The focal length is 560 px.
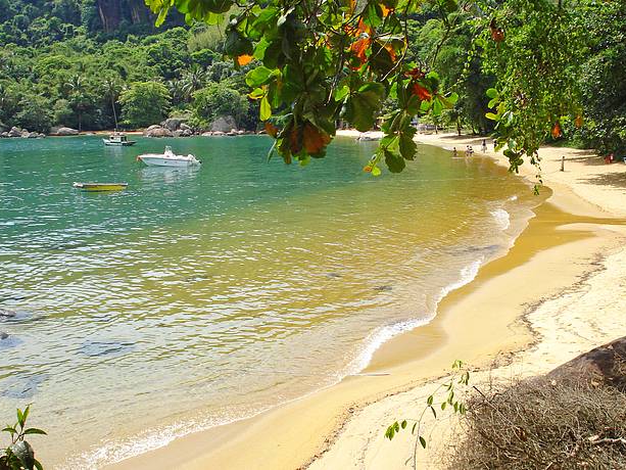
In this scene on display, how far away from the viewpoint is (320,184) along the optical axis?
33.9 m

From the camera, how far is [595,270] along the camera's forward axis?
1372 cm

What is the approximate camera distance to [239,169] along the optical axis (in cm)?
4553

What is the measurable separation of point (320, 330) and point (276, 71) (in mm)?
9205

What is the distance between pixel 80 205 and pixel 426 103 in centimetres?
2861

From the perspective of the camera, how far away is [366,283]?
553 inches

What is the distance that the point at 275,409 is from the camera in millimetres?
8240

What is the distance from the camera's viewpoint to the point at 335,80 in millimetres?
2360

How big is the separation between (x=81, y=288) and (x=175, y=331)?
14.9 feet

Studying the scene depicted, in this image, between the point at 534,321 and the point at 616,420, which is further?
the point at 534,321

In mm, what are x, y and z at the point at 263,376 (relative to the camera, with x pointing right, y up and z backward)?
(-812, -2345, -9313)

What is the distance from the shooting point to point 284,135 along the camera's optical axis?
2.19m

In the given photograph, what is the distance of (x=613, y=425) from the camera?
401cm

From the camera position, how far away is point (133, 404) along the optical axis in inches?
337

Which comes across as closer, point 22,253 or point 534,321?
point 534,321

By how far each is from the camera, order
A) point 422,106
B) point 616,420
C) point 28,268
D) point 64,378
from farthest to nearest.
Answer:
point 28,268 > point 64,378 > point 616,420 > point 422,106

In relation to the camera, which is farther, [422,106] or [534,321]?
[534,321]

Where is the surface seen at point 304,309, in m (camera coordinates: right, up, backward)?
(-0.18, -1.63, -12.39)

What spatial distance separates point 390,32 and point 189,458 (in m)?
6.00

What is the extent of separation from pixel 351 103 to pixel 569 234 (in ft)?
58.6

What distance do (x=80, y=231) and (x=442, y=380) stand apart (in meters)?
18.2

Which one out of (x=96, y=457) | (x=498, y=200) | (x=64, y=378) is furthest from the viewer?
(x=498, y=200)

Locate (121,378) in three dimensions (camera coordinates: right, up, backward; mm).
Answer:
(-3212, -2401, -9424)
